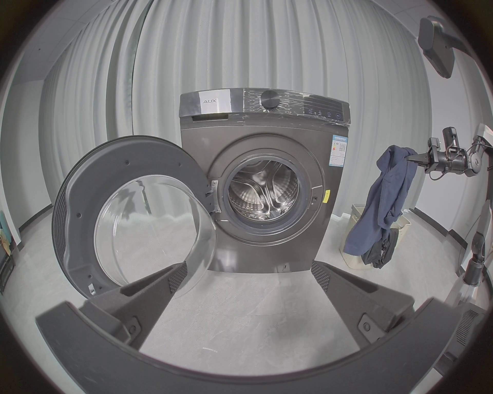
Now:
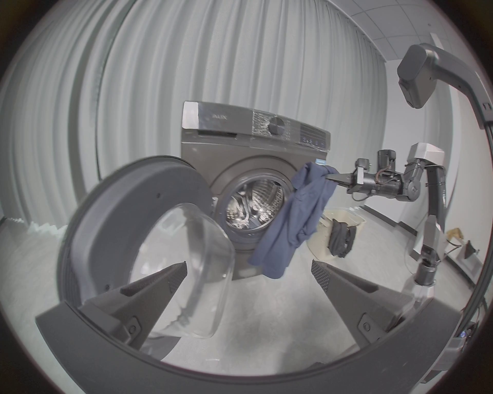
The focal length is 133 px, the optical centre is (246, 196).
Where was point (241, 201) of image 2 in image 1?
[261, 192]
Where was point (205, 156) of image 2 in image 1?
[201, 139]
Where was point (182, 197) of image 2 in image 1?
[157, 168]
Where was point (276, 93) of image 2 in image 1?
[297, 77]
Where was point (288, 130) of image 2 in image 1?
[287, 102]
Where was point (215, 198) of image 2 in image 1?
[215, 181]
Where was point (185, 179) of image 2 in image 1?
[159, 153]
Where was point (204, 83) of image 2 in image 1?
[222, 80]
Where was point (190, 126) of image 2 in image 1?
[184, 113]
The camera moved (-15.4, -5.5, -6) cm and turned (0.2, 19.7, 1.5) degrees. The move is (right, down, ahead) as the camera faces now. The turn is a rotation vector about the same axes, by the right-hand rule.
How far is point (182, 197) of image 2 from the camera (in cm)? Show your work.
In image 1: (157, 168)
Lens distortion: too large to triangulate
Depth by eye ≈ 23.3 cm
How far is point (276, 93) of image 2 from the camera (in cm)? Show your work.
In image 1: (297, 77)
Lens distortion: too large to triangulate
Depth by eye ≈ 85.2 cm
